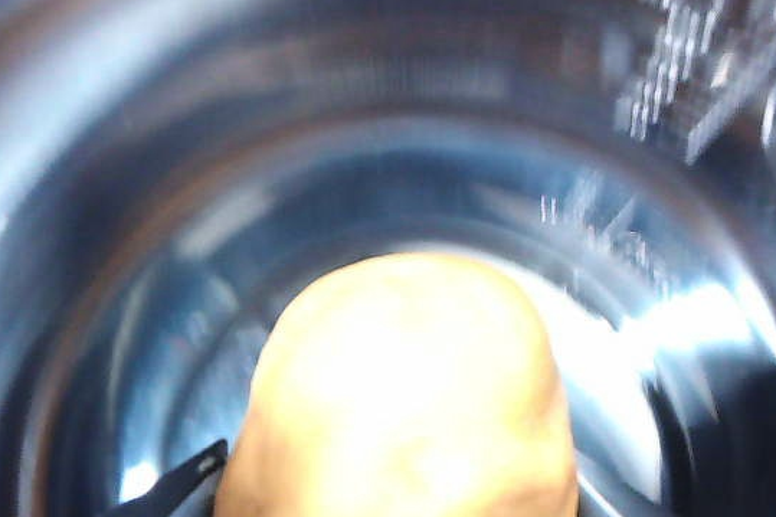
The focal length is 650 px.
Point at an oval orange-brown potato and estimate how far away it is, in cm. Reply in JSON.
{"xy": [398, 484], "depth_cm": 8.5}
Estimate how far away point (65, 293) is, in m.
0.161
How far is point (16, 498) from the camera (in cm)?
16.2
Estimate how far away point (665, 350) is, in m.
0.170
